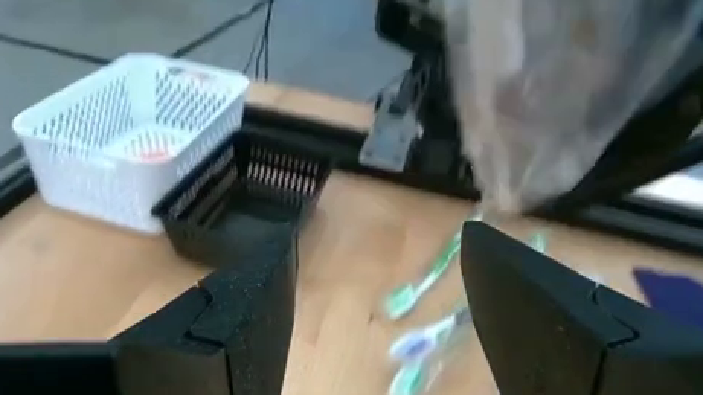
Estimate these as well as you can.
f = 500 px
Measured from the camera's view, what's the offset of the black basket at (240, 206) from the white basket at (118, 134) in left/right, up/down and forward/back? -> Right by 146 mm; down by 72 mm; back by 62 mm.
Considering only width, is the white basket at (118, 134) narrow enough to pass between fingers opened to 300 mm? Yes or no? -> Yes.
